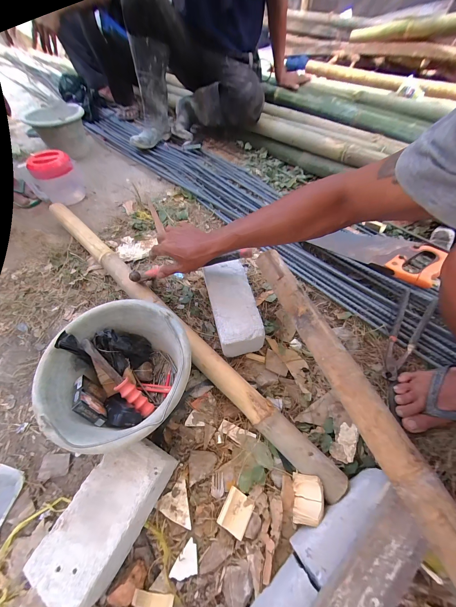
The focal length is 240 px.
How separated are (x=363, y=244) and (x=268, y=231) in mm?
400

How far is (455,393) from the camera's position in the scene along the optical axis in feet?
1.475

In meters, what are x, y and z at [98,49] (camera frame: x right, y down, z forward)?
(-0.623, -1.225, 1.137)

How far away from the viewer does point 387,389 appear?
0.516 meters

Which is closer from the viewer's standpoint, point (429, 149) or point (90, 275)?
point (429, 149)

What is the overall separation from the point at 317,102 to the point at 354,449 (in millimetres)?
1380

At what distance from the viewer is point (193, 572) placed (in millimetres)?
378

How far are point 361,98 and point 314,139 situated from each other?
46.5 centimetres

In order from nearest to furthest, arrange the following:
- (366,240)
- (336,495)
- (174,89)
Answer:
(336,495) → (366,240) → (174,89)

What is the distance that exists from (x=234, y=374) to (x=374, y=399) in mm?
256

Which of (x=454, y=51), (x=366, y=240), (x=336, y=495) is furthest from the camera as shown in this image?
(x=454, y=51)

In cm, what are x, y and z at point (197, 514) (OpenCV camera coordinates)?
(-5.5, 37.9, 42.3)

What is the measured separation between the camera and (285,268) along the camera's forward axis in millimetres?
552

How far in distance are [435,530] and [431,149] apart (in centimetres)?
44.3

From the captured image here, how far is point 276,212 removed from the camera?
0.396 metres

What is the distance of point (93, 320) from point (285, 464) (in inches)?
18.36

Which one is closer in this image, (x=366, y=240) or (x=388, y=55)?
(x=366, y=240)

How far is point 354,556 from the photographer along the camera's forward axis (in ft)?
0.994

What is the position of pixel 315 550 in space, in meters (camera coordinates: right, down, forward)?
(0.127, 0.358, 0.341)

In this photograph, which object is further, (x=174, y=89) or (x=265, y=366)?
(x=174, y=89)

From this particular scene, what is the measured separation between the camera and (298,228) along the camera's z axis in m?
0.400

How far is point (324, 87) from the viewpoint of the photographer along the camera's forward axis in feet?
3.864

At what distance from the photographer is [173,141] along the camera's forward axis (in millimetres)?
1236
